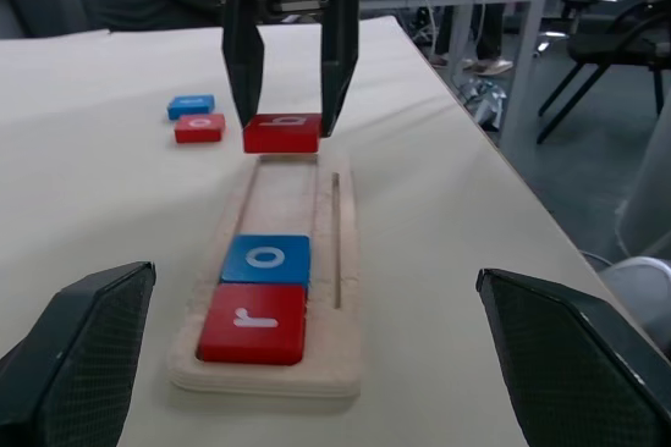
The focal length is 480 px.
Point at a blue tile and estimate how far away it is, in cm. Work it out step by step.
Location: (192, 105)
Endpoints: (167, 110), (214, 100)
Span in pixels = sqrt((214 - 167)^2 + (110 - 100)^2) = 48 px
Actual span: about 3.5 cm
Depth = focal length * actual span / span in pixels = 480 * 3.5 / 48 = 35.0 cm
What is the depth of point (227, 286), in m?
0.169
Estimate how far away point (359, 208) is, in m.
0.240
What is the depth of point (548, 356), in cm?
7.7
